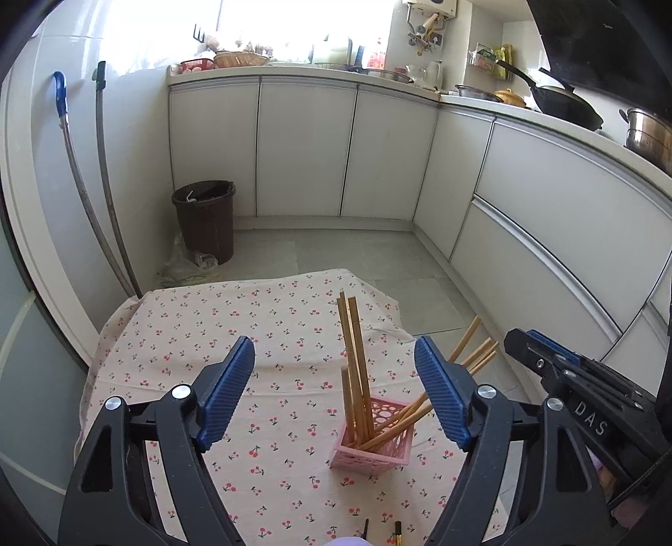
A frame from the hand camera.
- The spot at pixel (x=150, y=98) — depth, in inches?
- about 23.1 inches
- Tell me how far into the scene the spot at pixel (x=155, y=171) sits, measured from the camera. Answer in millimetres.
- about 771 millimetres
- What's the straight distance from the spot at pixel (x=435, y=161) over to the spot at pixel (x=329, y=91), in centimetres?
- about 57.5 centimetres
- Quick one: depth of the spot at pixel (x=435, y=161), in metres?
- about 1.071 metres
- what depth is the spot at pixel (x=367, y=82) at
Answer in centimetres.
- about 85.3 centimetres
